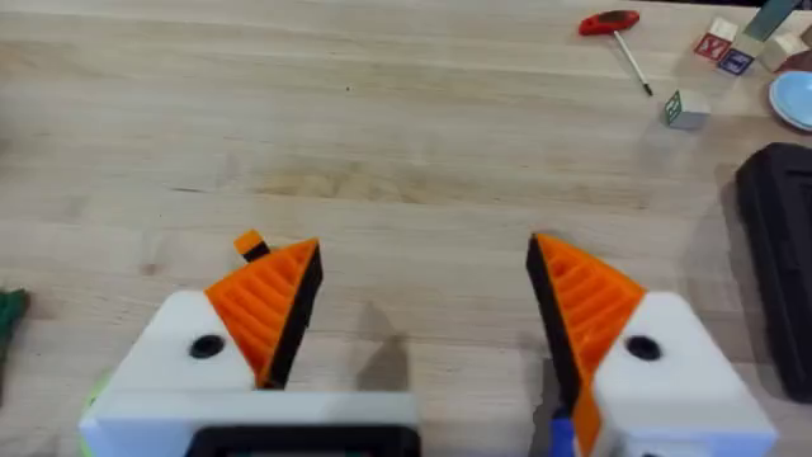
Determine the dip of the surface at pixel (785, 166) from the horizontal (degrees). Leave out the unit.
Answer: 13
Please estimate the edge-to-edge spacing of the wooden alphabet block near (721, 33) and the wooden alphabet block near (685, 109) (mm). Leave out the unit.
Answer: 93
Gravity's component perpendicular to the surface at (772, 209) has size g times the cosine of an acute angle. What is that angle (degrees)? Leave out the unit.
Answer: 85
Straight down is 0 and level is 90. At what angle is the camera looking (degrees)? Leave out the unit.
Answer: 24
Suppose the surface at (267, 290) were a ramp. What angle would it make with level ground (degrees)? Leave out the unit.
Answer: 37
